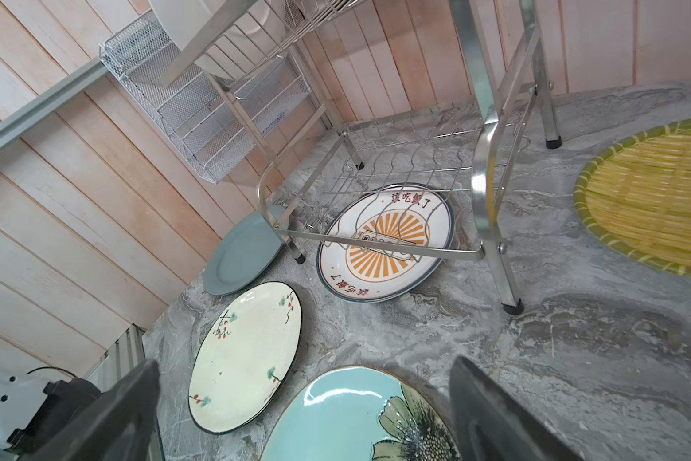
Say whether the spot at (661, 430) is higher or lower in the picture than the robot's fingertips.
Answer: lower
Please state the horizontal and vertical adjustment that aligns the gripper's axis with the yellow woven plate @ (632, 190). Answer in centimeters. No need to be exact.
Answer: right 32, down 3
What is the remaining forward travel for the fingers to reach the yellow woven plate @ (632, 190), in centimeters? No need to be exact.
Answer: 21
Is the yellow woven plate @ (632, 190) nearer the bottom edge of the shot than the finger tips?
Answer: no
